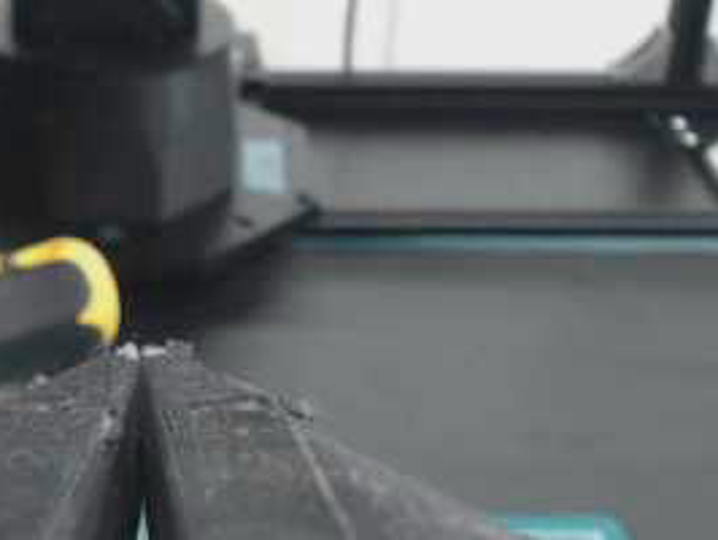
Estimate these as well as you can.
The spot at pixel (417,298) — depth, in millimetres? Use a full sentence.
The z-distance from the camera to the spot at pixel (417,298) is 786 mm.
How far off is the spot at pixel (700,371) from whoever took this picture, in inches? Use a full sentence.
The estimated depth of the spot at pixel (700,371) from the camera is 29.7 in.
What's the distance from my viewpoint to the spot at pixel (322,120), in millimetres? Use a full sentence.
The spot at pixel (322,120) appears at a camera distance of 954 mm.
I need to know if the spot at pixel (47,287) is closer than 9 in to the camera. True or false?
False
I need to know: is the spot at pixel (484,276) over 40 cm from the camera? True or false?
True
